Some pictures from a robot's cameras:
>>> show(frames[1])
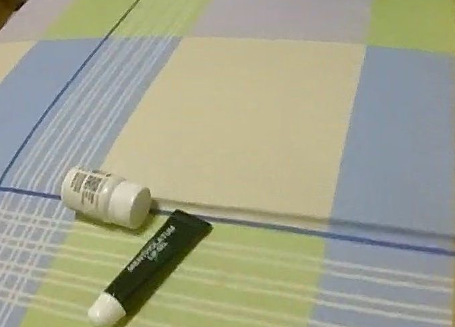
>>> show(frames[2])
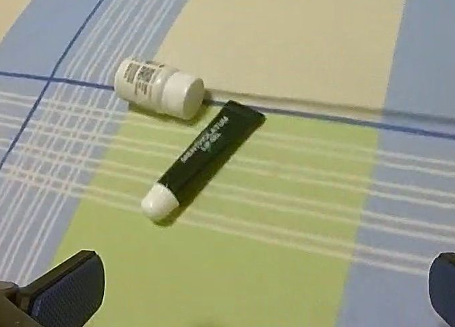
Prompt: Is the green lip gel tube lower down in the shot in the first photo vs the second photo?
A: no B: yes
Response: B

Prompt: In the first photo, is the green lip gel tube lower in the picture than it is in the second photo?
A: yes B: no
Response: A

